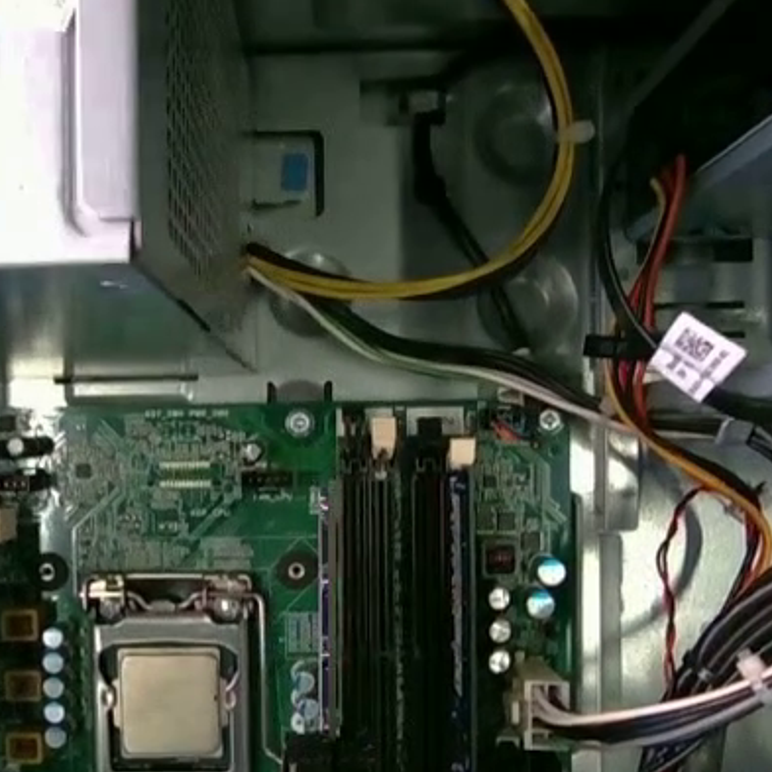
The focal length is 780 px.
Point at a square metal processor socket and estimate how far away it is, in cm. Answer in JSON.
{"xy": [167, 716], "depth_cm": 22.6}
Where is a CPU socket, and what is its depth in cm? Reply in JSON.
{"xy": [173, 659], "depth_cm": 22.5}
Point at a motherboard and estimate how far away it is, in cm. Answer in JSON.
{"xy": [59, 627], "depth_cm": 23.1}
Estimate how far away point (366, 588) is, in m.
0.223
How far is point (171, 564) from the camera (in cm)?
23.1
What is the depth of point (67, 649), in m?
0.231
